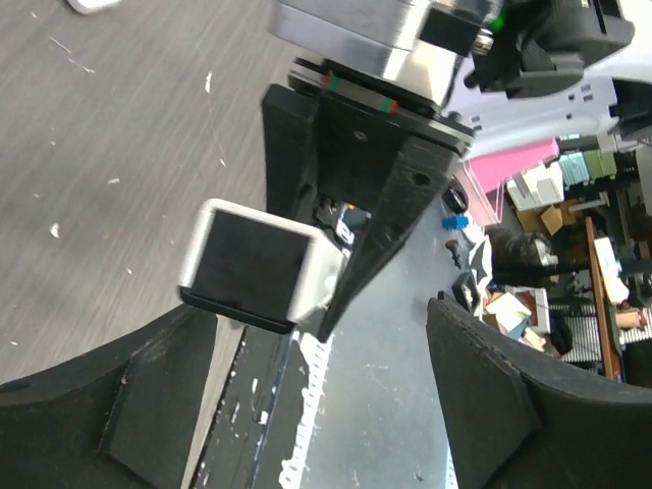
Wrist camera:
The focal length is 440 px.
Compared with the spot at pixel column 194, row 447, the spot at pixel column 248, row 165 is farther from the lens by 119 mm.
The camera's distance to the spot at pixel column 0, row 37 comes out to 318 mm.
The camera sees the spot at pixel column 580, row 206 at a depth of 4239 mm.
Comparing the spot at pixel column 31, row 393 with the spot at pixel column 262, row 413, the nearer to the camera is the spot at pixel column 31, row 393.
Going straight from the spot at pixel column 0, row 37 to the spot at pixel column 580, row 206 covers 4767 mm.
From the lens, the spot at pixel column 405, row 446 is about 623 mm away.
